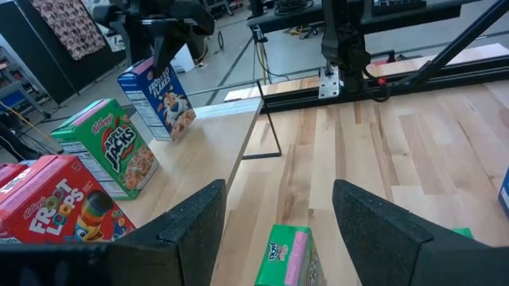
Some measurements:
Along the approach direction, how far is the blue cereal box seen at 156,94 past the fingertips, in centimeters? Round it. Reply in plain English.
The forward offset of the blue cereal box seen at 156,94 from the gripper's fingertips along the tool axis is 30 centimeters.

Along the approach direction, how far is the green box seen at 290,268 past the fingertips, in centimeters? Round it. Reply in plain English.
The forward offset of the green box seen at 290,268 from the gripper's fingertips along the tool axis is 9 centimeters.

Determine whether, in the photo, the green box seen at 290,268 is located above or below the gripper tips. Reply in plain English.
In the photo, the green box seen at 290,268 is below the gripper tips.

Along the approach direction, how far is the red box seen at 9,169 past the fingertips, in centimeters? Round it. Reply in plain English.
The forward offset of the red box seen at 9,169 from the gripper's fingertips along the tool axis is 12 centimeters.

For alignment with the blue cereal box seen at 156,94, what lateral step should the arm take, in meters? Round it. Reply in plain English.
The side-to-side move that centers the gripper on the blue cereal box seen at 156,94 is 0.16 meters to the left.

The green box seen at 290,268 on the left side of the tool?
No

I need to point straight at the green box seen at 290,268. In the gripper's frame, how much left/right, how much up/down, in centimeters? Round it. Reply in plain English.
In the tool frame, pointing the fingers straight at the green box seen at 290,268 calls for a shift of 2 centimeters to the right and 13 centimeters down.

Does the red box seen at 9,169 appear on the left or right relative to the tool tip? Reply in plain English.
The red box seen at 9,169 lies to the gripper's left.

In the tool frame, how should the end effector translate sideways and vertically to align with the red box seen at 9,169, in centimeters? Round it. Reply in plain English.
In the gripper's own frame, pointing the fingers straight at the red box seen at 9,169 calls for a shift of 24 centimeters to the left and 5 centimeters down.

